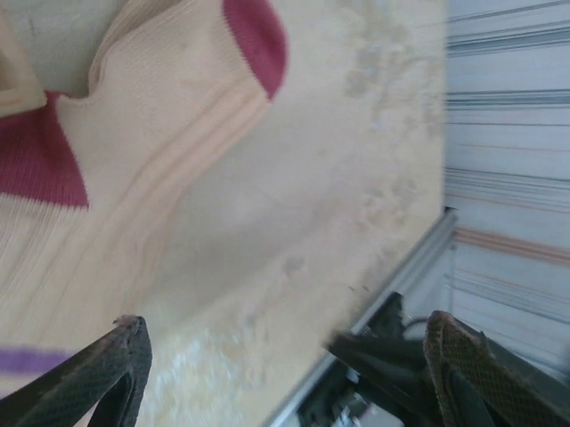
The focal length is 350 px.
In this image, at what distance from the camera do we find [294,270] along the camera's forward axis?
0.948 feet

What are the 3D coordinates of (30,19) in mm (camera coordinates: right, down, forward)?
(-98, -75, 135)

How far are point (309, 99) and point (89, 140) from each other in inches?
6.26

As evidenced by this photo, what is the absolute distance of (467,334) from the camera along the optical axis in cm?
7.7

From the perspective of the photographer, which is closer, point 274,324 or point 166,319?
point 166,319

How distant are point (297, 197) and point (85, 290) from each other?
0.16 meters

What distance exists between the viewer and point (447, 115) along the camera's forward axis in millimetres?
510

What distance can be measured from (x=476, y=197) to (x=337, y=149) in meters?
0.35

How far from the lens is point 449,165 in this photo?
54.4cm

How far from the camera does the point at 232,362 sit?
0.26 m

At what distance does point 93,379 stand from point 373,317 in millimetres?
387

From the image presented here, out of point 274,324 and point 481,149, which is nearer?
point 274,324

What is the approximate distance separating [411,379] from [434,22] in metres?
0.38

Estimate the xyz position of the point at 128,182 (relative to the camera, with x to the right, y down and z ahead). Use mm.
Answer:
(-77, -14, 175)

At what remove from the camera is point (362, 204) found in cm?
34.8

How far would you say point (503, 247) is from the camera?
55.3 cm

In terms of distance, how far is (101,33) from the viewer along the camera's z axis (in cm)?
15.3

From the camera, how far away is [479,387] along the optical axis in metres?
0.07

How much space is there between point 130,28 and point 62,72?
0.125ft

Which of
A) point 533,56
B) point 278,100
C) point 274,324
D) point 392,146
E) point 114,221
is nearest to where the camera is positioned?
point 114,221

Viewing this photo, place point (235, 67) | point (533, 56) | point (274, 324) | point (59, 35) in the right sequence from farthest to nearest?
point (533, 56)
point (274, 324)
point (235, 67)
point (59, 35)

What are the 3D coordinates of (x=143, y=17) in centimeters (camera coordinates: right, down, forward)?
(-6.6, -9.3, 16.5)

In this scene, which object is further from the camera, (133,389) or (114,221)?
(114,221)
